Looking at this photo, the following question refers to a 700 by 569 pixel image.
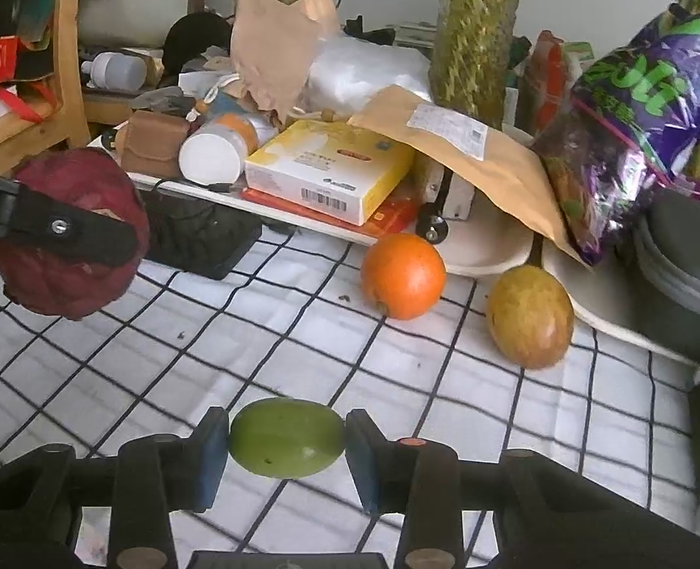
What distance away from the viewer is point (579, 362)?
11.41 inches

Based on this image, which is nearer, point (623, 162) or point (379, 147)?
point (623, 162)

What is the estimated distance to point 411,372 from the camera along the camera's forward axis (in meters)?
0.28

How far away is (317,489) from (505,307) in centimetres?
14.4

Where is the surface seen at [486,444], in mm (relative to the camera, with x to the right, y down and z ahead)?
(73, 82, 243)

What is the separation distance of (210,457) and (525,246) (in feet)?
1.02

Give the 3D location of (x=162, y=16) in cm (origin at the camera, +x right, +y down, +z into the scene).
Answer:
(-35.7, -54.4, 83.1)

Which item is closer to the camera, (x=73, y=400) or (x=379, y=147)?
(x=73, y=400)

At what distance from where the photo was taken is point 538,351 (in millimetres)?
264

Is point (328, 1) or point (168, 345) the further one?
point (328, 1)

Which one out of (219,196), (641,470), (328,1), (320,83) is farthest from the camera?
(328,1)

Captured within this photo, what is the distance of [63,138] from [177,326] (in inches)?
27.28

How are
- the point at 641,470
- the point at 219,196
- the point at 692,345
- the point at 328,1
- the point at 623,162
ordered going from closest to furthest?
the point at 641,470
the point at 692,345
the point at 623,162
the point at 219,196
the point at 328,1

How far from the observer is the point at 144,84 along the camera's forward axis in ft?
2.75

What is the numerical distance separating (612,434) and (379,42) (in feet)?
2.04

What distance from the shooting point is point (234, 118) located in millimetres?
397

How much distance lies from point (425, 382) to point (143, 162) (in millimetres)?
302

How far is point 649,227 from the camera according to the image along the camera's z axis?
300 mm

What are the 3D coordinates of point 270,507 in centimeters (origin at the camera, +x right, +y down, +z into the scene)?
(-3.5, 10.3, 21.0)

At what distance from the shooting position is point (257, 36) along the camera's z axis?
1.282 feet

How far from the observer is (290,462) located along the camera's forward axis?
12.4 cm

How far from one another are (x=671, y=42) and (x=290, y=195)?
324 millimetres

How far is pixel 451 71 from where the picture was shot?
418mm
